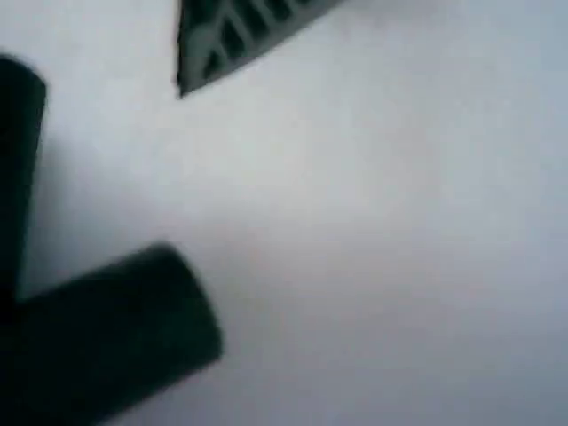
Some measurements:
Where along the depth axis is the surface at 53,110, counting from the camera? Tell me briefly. About 15.8 cm from the camera.
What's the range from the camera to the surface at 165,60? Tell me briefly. Around 14.9 cm.
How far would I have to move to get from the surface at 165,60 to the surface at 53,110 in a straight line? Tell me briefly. Close to 5.0 cm.
